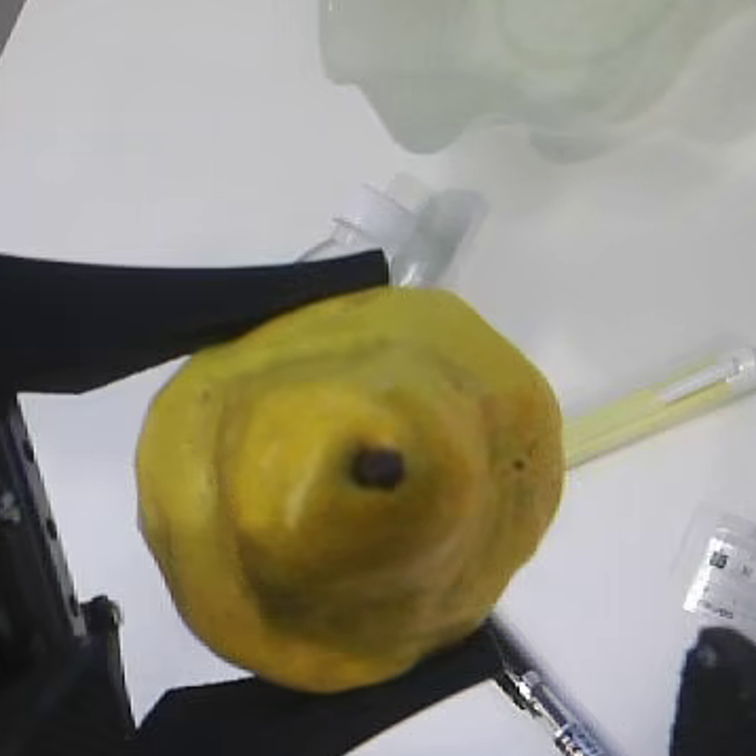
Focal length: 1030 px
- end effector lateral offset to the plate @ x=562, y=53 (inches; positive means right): 3.2
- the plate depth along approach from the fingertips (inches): 14.3
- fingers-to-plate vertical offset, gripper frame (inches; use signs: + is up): 1.7
